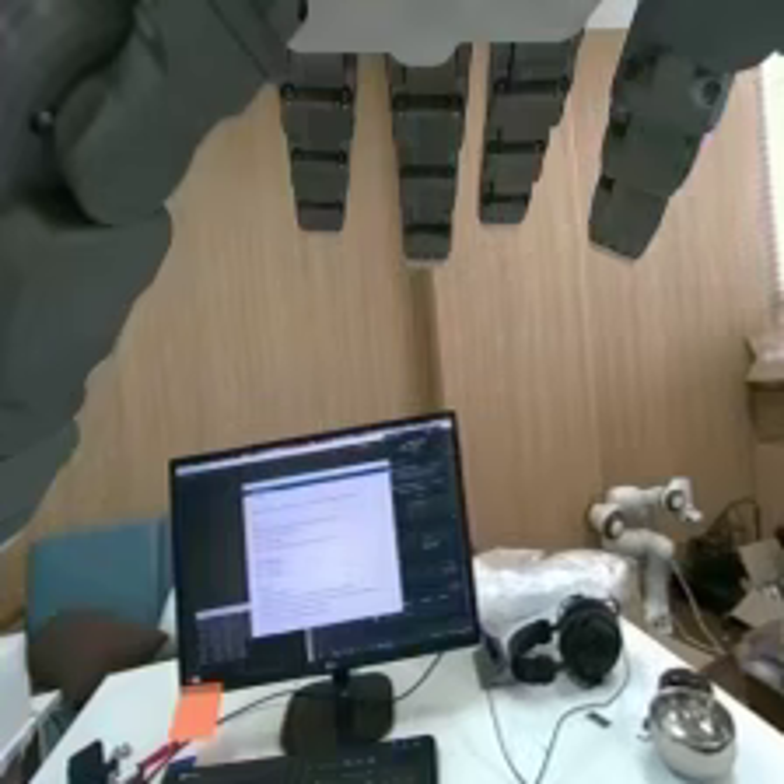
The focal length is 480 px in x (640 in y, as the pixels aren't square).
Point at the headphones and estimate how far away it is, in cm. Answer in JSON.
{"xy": [589, 638], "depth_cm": 87.1}
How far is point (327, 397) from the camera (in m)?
2.58
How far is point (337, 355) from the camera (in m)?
2.60
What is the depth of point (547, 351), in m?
2.63
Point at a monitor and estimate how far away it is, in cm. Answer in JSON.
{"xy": [334, 554], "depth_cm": 88.3}
